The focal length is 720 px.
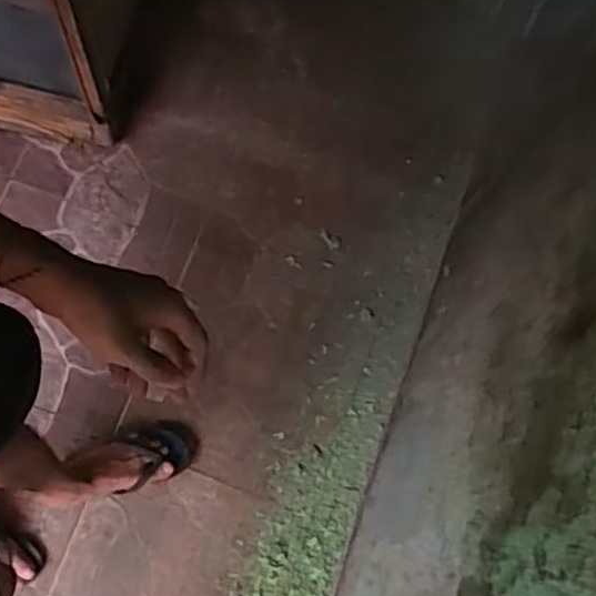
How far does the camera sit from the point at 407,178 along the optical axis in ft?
4.895

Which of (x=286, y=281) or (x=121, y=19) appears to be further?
(x=121, y=19)

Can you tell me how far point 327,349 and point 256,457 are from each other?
0.250 m

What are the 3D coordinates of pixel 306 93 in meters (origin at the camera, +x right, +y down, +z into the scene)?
(0.018, -0.440, 1.567)

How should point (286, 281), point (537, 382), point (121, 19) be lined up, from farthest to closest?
point (121, 19), point (286, 281), point (537, 382)

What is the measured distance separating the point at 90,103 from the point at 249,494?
0.757m

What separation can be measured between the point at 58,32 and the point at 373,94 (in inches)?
28.81

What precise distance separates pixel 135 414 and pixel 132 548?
0.795 feet

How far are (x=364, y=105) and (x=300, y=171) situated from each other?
213mm

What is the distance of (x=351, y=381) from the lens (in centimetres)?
138.9

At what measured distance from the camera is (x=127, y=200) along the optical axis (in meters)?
1.415

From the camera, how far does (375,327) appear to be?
140.6 cm

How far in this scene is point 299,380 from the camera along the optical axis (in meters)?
1.398

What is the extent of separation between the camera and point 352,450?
1354mm

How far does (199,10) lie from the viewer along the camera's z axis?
1.551m

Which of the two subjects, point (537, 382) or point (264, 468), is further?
point (264, 468)

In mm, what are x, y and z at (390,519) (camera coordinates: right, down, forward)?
(136, 331, 1086)

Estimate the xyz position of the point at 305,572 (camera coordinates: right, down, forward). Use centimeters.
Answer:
(1.3, 49.4, 129.7)

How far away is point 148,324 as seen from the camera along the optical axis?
19.05 inches

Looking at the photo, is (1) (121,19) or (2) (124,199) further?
(1) (121,19)

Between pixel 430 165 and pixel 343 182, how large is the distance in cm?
17.9

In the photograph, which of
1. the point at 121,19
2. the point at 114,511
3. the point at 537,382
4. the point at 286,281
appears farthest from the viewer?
the point at 121,19

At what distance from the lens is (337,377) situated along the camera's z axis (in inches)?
54.87
